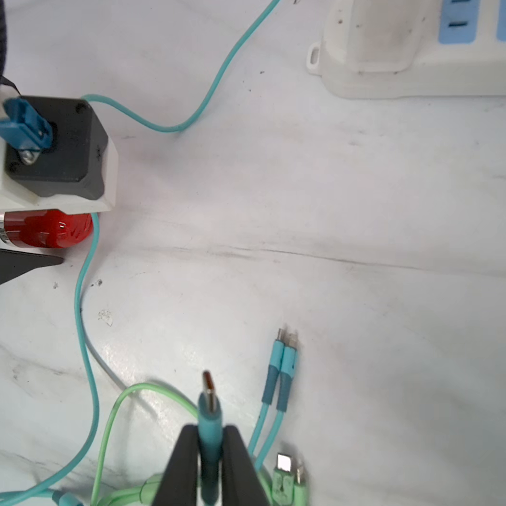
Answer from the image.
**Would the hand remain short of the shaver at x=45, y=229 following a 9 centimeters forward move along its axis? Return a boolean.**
True

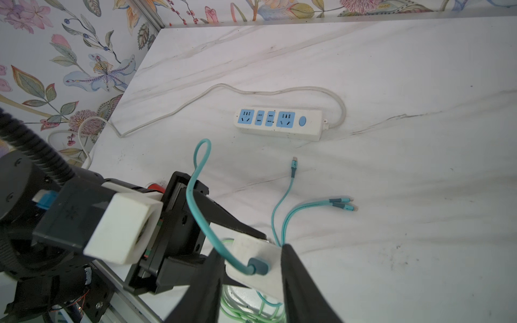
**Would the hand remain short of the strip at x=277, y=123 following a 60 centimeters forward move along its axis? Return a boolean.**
False

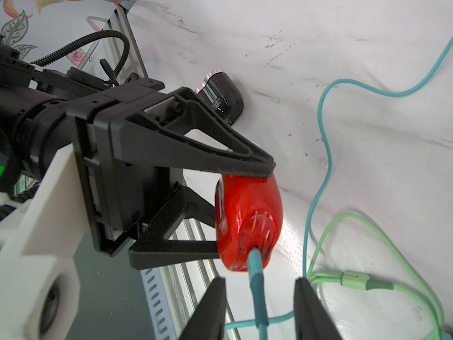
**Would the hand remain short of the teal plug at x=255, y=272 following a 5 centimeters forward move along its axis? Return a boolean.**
False

